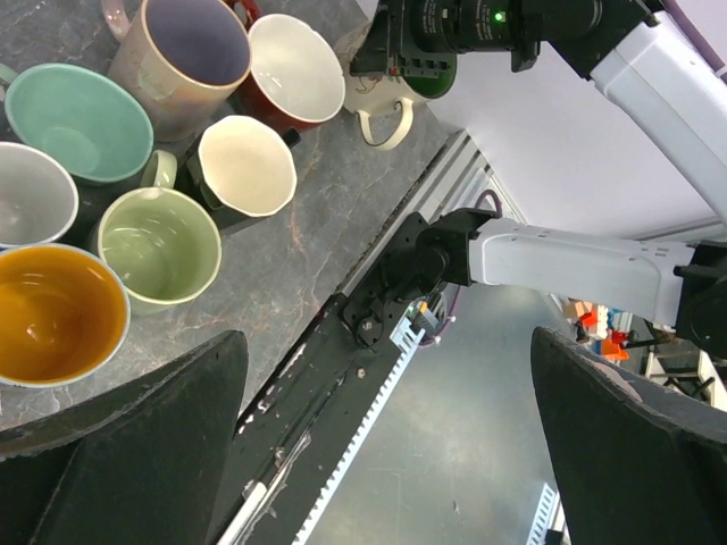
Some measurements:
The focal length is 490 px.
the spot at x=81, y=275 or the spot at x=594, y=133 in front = spot at x=81, y=275
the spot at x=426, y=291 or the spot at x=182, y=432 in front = spot at x=182, y=432
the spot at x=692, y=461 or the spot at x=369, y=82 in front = spot at x=692, y=461
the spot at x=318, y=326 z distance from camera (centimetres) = 54
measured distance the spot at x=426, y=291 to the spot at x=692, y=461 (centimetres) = 49
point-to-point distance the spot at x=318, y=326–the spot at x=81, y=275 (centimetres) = 26
